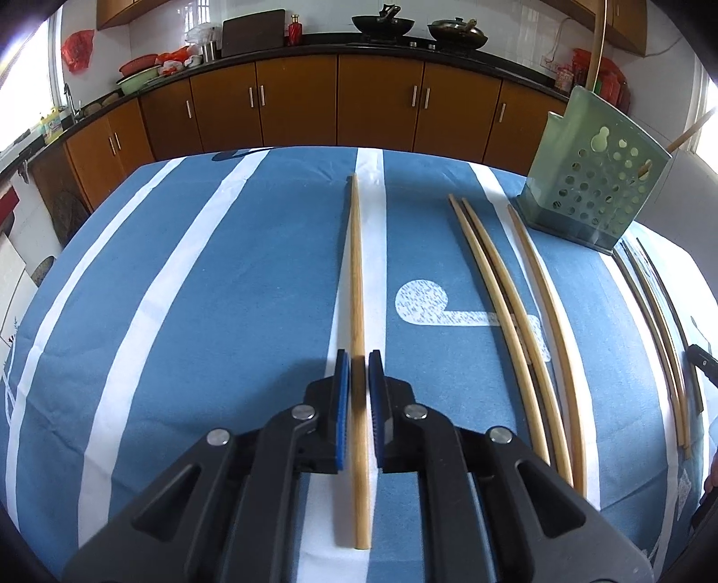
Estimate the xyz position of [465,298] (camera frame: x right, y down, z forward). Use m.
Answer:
(0.064, 0.003, 0.156)

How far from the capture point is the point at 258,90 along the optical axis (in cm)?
95.1

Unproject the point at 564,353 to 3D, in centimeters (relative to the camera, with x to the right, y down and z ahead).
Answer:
(12.4, 3.7, 12.9)

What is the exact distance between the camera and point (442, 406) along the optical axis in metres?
0.115

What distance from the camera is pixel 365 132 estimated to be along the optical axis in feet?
3.732

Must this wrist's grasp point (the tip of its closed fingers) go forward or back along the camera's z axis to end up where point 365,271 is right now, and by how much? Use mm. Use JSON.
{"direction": "forward", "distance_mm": 35}

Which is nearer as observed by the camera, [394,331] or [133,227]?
[394,331]

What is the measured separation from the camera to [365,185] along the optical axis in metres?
0.230

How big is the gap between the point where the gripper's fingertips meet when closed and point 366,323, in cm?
2.3

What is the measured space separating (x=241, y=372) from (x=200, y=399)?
0.084 ft

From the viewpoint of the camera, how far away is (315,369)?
12.5cm

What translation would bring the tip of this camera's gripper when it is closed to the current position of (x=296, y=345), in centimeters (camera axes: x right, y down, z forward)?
(-3.0, -0.8, 0.2)

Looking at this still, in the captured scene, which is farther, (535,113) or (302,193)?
(535,113)

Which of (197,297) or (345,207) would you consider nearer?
(197,297)

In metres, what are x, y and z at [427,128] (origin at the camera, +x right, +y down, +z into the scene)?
(0.321, -0.766, 1.090)

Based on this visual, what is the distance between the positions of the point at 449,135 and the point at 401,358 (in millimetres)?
1316

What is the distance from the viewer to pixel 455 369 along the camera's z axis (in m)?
0.127

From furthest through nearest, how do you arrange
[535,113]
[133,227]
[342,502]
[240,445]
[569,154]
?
[535,113] → [133,227] → [569,154] → [342,502] → [240,445]

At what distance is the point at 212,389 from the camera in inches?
4.46

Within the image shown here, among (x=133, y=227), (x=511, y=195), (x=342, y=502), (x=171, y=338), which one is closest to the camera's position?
(x=342, y=502)

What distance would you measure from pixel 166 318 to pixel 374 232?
0.486 ft

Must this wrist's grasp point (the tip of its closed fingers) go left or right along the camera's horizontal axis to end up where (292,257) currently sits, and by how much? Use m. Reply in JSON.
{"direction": "left", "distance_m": 0.041}

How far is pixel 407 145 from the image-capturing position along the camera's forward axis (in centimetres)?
117.8

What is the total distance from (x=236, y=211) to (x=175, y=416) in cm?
16.1

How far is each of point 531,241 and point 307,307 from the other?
0.191m

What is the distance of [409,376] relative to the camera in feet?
0.408

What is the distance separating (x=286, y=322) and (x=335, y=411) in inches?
2.90
